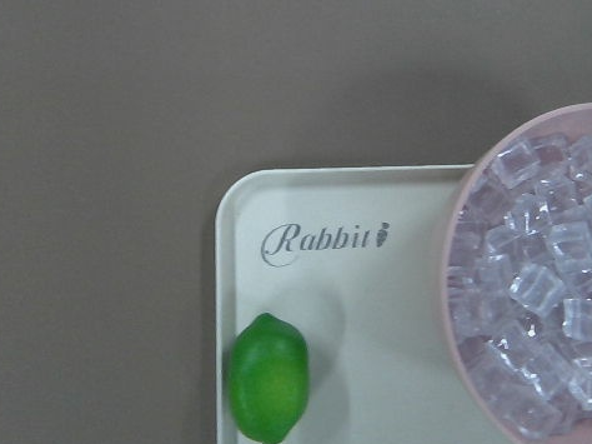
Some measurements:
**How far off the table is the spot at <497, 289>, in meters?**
Approximately 0.062 meters.

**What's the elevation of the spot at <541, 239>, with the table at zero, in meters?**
Approximately 0.053 meters.

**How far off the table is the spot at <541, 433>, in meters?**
Approximately 0.071 meters.

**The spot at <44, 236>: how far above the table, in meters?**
Approximately 0.000 meters.

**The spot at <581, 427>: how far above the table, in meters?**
Approximately 0.067 meters.

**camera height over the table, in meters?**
Approximately 0.386 meters.

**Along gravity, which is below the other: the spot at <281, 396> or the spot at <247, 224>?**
The spot at <247, 224>.

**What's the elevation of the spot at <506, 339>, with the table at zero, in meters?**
Approximately 0.063 meters.

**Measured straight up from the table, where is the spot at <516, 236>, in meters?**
Approximately 0.052 meters.

